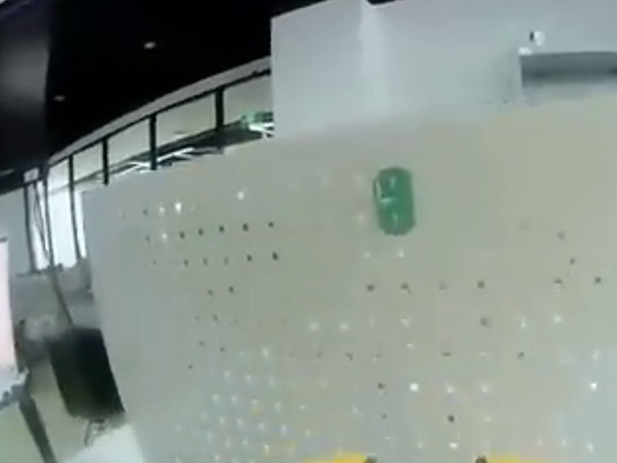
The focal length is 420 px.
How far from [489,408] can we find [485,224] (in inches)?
5.27

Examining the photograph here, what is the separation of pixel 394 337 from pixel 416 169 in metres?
0.120

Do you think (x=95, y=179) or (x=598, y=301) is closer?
(x=598, y=301)

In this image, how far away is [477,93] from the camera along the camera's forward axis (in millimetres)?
2540

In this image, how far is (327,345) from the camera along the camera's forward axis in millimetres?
316

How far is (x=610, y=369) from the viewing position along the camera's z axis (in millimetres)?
215

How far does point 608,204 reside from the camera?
21.0 cm

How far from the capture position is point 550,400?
237 millimetres

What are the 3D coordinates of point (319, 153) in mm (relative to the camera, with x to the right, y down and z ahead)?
(7, -57, 302)

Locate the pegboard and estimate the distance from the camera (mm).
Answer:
(513, 309), 246 mm

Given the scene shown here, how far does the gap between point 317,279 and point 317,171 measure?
80 millimetres

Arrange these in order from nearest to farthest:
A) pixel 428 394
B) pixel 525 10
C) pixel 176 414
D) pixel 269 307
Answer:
pixel 428 394, pixel 269 307, pixel 176 414, pixel 525 10

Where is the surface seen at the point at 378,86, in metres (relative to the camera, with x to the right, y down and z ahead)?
(0.454, -1.029, 2.805)

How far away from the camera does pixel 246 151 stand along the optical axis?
1.097ft

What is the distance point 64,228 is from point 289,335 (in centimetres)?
593.4

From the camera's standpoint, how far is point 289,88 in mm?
2992

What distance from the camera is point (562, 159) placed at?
22.2 centimetres

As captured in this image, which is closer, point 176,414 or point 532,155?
point 532,155
